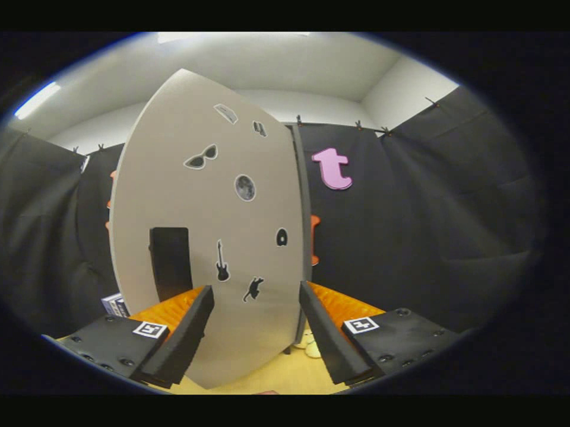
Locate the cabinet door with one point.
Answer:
(202, 196)

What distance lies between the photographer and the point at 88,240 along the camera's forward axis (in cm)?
80.2

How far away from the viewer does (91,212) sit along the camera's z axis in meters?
0.84

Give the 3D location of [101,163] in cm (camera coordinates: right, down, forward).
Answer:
(-135.2, -47.2, 92.5)

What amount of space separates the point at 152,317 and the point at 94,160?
67.84 inches

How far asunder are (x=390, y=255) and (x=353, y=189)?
48.3 cm

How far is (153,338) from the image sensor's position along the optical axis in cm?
5.5

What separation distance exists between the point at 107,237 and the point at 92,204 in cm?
32.9

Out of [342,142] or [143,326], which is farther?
[342,142]

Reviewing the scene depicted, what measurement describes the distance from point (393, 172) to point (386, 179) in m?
0.11

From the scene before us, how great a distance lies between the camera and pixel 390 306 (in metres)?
0.93

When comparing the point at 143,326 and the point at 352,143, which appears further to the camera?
the point at 352,143

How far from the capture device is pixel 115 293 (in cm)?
79.7

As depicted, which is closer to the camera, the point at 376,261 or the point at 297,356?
the point at 297,356

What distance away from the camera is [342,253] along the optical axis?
972 mm

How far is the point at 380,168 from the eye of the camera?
1.09 m

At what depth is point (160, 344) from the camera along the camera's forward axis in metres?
0.06

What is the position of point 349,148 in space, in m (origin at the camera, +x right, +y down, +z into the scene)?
(0.404, -0.450, 1.084)
